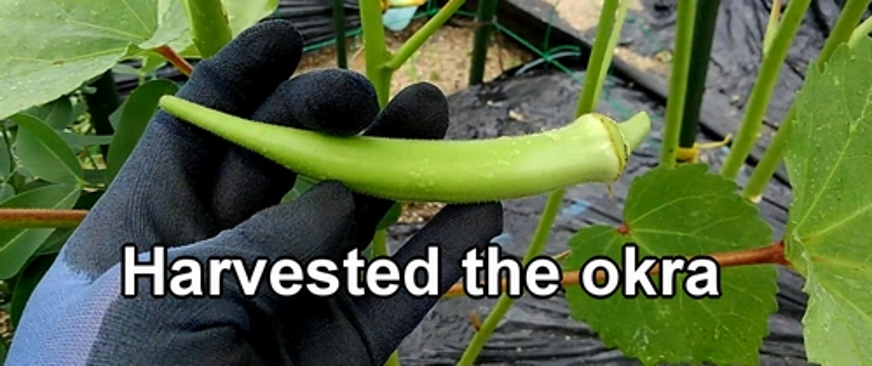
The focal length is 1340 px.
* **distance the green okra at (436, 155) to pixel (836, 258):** 12.3 cm
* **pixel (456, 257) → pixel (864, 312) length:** 11.8 cm
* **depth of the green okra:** 39.0 cm
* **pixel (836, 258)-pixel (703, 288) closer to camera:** pixel (836, 258)
